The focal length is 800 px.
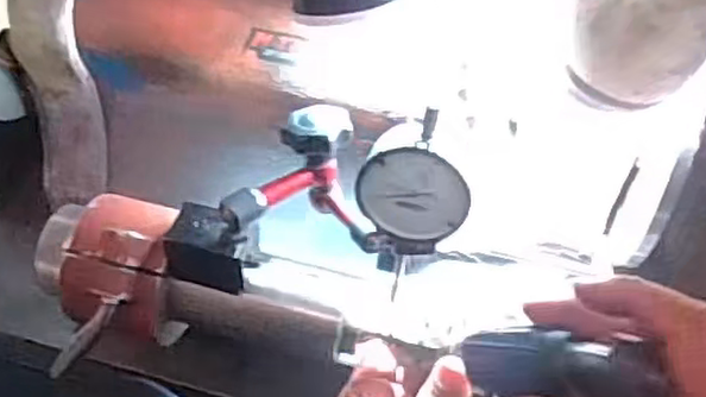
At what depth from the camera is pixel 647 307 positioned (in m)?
0.293

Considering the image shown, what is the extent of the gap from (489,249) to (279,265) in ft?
0.692

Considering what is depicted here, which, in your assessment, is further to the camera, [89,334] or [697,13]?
[89,334]

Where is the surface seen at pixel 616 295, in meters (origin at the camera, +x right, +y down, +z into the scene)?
(0.097, 0.036, 0.301)

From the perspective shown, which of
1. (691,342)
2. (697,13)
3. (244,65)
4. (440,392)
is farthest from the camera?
(244,65)

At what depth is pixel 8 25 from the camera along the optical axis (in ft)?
1.836

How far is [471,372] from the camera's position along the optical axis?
356 millimetres

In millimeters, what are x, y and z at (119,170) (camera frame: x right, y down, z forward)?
(-195, -23, 661)

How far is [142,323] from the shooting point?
451 millimetres

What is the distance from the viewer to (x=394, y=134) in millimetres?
393

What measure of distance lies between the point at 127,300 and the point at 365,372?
145mm

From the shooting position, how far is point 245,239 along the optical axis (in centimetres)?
43.2

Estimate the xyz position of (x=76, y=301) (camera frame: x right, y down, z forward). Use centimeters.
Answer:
(-15.7, 5.9, 44.8)

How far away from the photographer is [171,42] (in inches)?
21.93

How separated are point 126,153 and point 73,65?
97 mm

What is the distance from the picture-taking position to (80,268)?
0.443m

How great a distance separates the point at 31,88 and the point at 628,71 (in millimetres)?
455

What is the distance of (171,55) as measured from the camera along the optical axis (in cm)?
56.2

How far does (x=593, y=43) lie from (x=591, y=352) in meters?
0.155

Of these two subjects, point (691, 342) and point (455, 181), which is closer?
point (691, 342)

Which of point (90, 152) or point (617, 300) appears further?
point (90, 152)

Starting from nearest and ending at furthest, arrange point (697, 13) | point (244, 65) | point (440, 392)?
point (697, 13) → point (440, 392) → point (244, 65)

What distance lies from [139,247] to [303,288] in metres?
0.095
